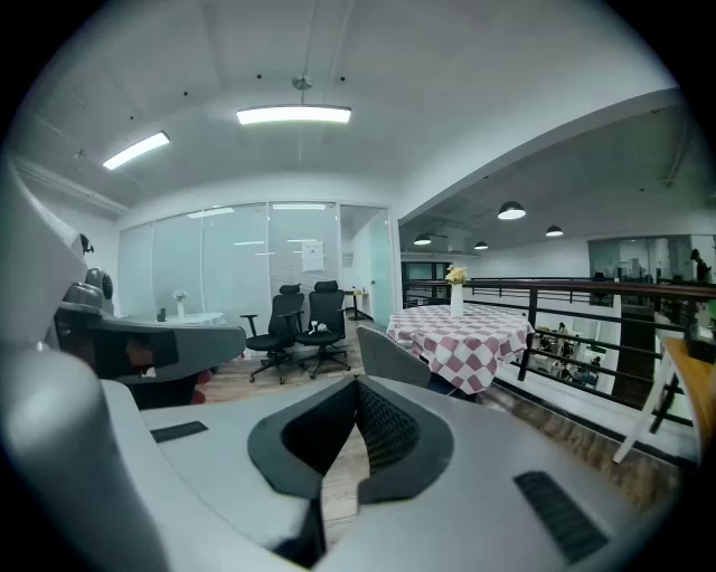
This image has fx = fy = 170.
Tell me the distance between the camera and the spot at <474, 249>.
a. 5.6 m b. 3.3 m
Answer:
a. 5.6 m
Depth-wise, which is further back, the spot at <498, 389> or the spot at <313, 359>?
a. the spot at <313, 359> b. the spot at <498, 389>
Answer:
a. the spot at <313, 359>
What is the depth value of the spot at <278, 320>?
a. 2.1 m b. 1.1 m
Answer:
a. 2.1 m
